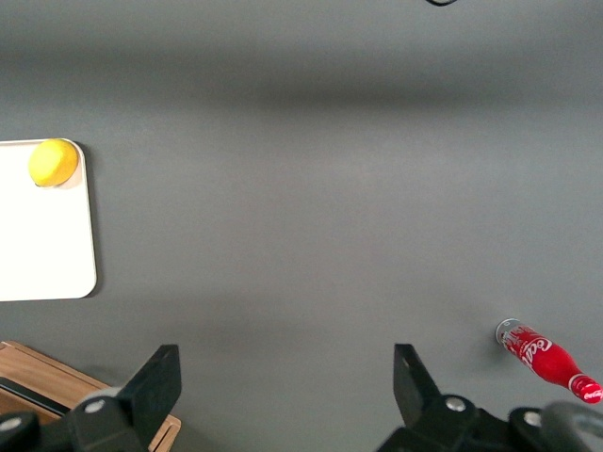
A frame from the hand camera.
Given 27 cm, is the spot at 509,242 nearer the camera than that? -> Nope
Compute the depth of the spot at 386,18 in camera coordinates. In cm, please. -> The spot at 386,18 sits about 56.1 cm away.
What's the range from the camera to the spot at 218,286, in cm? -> That's 60.5 cm.
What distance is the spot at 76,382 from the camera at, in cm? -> The depth is 59.3 cm.
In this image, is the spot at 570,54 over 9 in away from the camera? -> Yep
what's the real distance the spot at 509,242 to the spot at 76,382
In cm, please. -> ~74.8 cm
